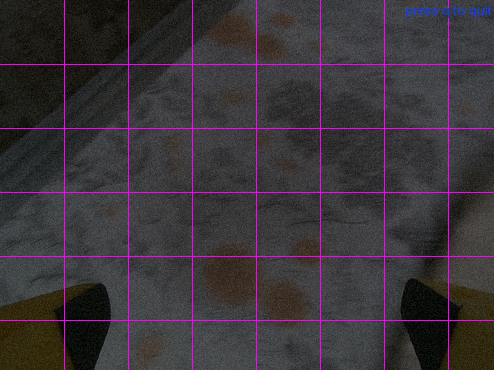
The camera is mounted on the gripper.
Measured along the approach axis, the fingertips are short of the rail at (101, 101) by 17.6 cm.
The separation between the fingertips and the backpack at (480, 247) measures 20.0 cm.
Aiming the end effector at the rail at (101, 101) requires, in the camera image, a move up.
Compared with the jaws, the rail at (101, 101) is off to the left.
